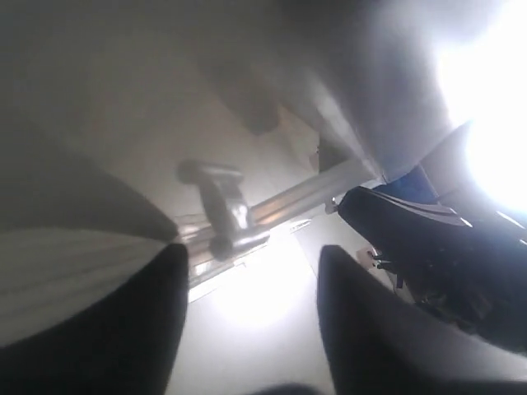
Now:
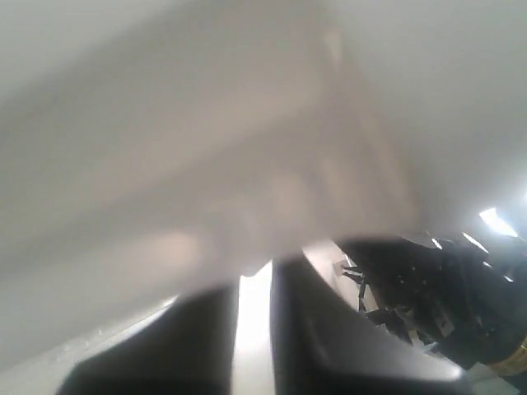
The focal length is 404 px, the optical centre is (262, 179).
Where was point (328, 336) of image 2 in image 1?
on the gripper
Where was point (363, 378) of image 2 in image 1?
on the gripper
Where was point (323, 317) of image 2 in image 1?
on the gripper
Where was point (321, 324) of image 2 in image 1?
on the gripper
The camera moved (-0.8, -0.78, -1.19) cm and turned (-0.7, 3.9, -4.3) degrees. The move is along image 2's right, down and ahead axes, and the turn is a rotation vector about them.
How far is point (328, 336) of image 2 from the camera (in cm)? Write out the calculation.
Match in image 1: it moves with the camera, so can't triangulate
Depth by eye ≈ 6.8 cm
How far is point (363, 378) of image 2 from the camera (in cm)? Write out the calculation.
Match in image 1: it moves with the camera, so can't triangulate
Depth by eye ≈ 5.3 cm
